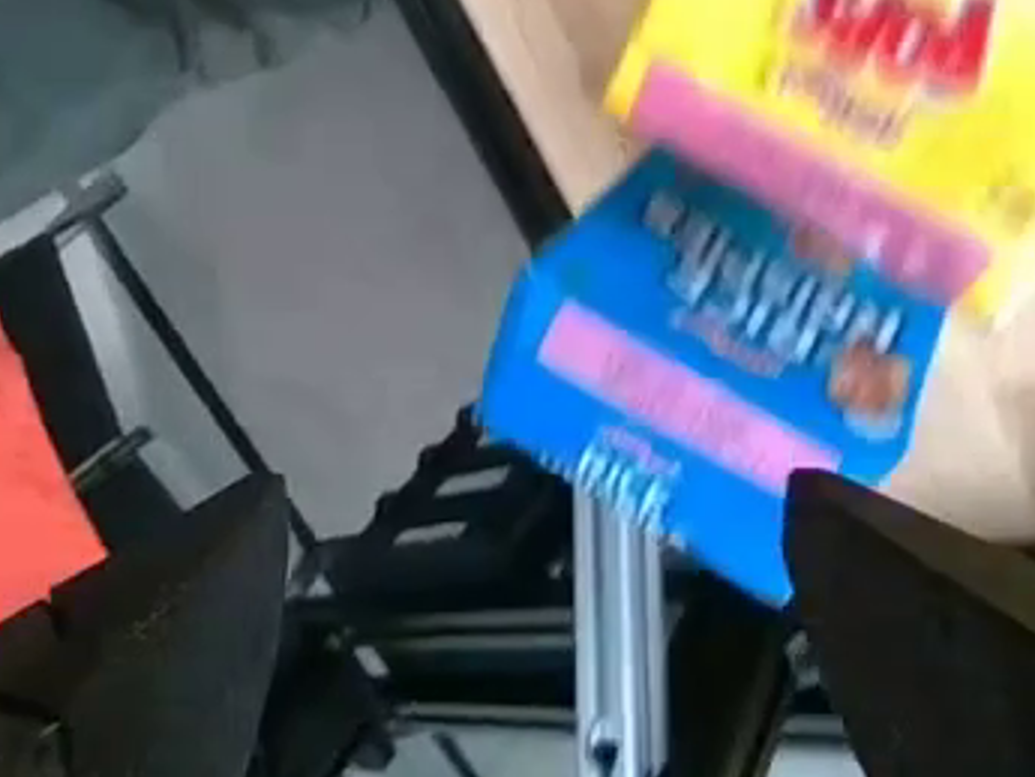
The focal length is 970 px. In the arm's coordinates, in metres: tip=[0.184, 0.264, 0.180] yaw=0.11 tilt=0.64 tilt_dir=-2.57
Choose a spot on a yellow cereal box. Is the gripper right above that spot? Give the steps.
Yellow cereal box: at (925, 55)
Spot straight below the gripper: (922, 47)
Error right in the image ≈ 0.017 m
Error up in the image ≈ 0.037 m
Image right, in the arm's axes = (cos(yaw), sin(yaw)) = (cos(0.11), sin(0.11)) = (0.994, 0.110)
Image up, in the arm's axes = (-sin(yaw), cos(yaw)) = (-0.110, 0.994)
Move = error right · image right + error up · image up = 0.017 · (0.994, 0.110) + 0.037 · (-0.110, 0.994) = (0.013, 0.039) m
Target = tip + move = (0.184, 0.264) + (0.013, 0.039) = (0.197, 0.303) m
Distance to move = √(0.013² + 0.039²) = 0.041 m
Lined up (within 0.02 m)? 0.041 ≥ 0.02, so no
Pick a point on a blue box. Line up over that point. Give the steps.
Blue box: at (712, 358)
Spot straight below the gripper: (922, 47)
Error right in the image ≈ -0.005 m
Error up in the image ≈ -0.026 m
Image right, in the arm's axes = (cos(yaw), sin(yaw)) = (cos(0.11), sin(0.11)) = (0.994, 0.110)
Image up, in the arm's axes = (-sin(yaw), cos(yaw)) = (-0.110, 0.994)
Move = error right · image right + error up · image up = -0.005 · (0.994, 0.110) + (-0.026) · (-0.110, 0.994) = (-0.002, -0.026) m
Target = tip + move = (0.184, 0.264) + (-0.002, -0.026) = (0.182, 0.238) m
Distance to move = √((-0.002)² + (-0.026)²) = 0.026 m
Already lined up (within 0.02 m)? 0.026 ≥ 0.02, so no
